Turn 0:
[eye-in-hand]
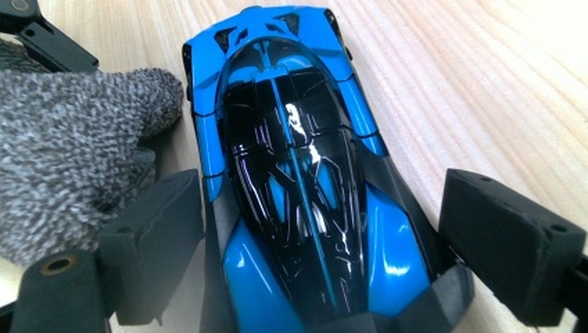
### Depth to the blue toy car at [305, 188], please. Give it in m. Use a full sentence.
The distance from the camera to the blue toy car at [305, 188] is 0.09 metres.

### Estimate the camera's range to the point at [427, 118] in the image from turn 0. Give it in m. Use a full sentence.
The camera sees the point at [427, 118] in the image from turn 0 at a depth of 0.13 metres.

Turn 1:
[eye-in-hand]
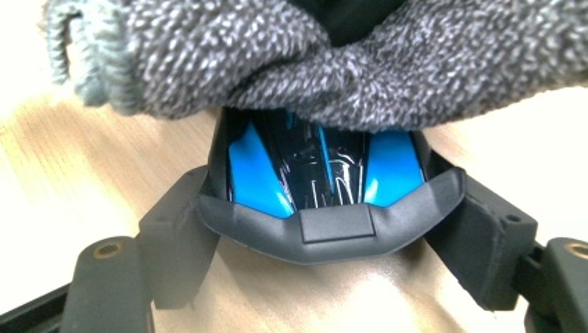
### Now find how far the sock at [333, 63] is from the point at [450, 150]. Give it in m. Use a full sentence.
In the real scene, the point at [450, 150] and the sock at [333, 63] are separated by 0.08 metres, point to point.

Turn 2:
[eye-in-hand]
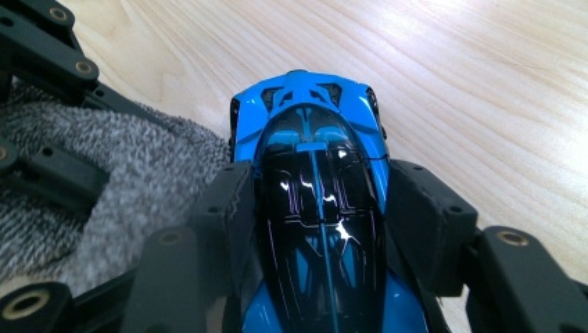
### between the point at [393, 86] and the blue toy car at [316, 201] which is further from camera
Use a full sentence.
Comparing the blue toy car at [316, 201] and the point at [393, 86], the more distant object is the point at [393, 86].

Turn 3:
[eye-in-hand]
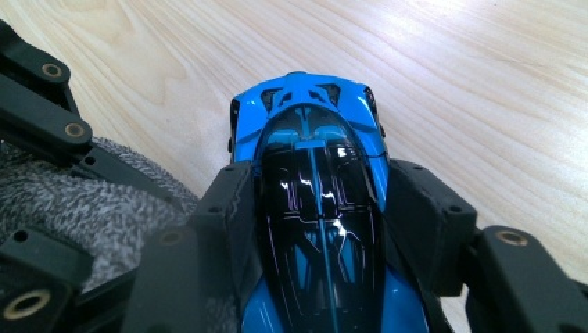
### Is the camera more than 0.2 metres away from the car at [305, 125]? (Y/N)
N

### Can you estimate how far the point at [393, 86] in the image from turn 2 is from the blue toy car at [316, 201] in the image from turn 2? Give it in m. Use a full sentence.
The Euclidean distance from the blue toy car at [316, 201] in the image from turn 2 to the point at [393, 86] in the image from turn 2 measures 0.11 metres.

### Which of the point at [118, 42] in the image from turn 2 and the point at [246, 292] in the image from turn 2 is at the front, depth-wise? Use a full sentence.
Of the point at [118, 42] in the image from turn 2 and the point at [246, 292] in the image from turn 2, the one in front from the camera's view is the point at [246, 292] in the image from turn 2.

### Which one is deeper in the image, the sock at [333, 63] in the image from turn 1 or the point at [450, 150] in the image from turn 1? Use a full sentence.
In terms of distance to the camera, between the point at [450, 150] in the image from turn 1 and the sock at [333, 63] in the image from turn 1 the larger belongs to the point at [450, 150] in the image from turn 1.

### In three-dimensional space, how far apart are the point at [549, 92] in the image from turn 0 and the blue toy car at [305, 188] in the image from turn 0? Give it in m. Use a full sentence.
From the point at [549, 92] in the image from turn 0 to the blue toy car at [305, 188] in the image from turn 0 it is 0.12 metres.

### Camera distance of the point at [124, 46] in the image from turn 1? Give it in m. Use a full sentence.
The distance between the lens and the point at [124, 46] in the image from turn 1 is 0.05 metres.

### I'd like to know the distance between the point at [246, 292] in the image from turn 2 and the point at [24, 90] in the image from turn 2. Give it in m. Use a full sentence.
The Euclidean distance from the point at [246, 292] in the image from turn 2 to the point at [24, 90] in the image from turn 2 measures 0.11 metres.

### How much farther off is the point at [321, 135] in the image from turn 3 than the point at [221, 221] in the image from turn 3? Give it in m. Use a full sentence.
Measured from the camera, the point at [321, 135] in the image from turn 3 sits behind the point at [221, 221] in the image from turn 3 by 0.06 metres.

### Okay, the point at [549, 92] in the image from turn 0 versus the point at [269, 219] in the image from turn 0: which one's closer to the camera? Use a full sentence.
Looking at the point at [549, 92] in the image from turn 0 and the point at [269, 219] in the image from turn 0, what sits nearer the lens is the point at [269, 219] in the image from turn 0.

